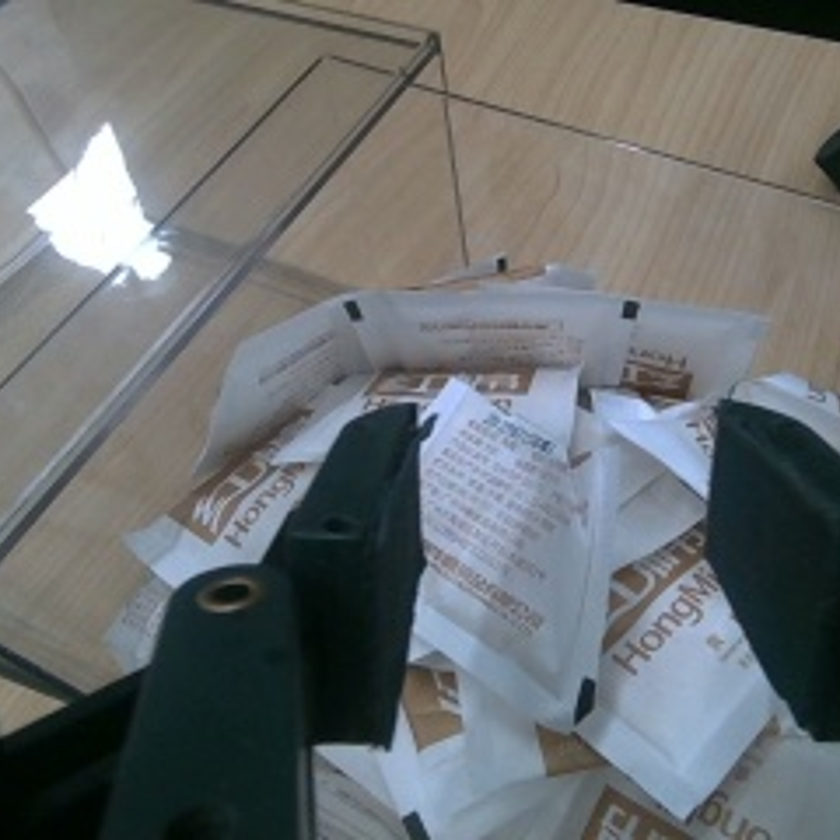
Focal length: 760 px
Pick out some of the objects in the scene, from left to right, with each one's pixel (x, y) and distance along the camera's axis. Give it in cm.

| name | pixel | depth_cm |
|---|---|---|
| white paper packet | [134, 635] | 17.6 |
| white paper packet | [232, 516] | 17.4 |
| white paper packet | [278, 372] | 18.1 |
| white paper packet | [418, 330] | 19.0 |
| white paper packet | [425, 771] | 14.3 |
| white paper packet | [505, 747] | 13.7 |
| white paper packet | [512, 589] | 14.2 |
| white paper packet | [544, 397] | 18.3 |
| white paper packet | [554, 278] | 19.0 |
| white paper packet | [677, 351] | 19.1 |
| white paper packet | [684, 694] | 13.7 |

